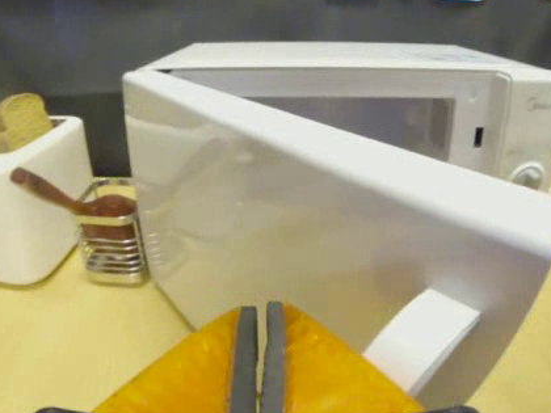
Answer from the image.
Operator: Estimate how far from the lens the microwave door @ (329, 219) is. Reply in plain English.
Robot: About 16.6 cm.
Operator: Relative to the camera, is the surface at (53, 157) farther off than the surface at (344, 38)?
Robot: no
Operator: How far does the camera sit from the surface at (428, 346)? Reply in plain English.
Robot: Around 11.8 cm.
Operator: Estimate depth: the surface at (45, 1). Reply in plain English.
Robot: About 57.7 cm.
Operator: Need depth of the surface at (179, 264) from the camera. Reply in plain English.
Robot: It's roughly 34.2 cm from the lens.
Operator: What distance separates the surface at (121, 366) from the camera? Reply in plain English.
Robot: The camera is 35.9 cm from the surface at (121, 366).
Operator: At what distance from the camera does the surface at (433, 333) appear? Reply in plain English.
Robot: Estimated at 12.1 cm.
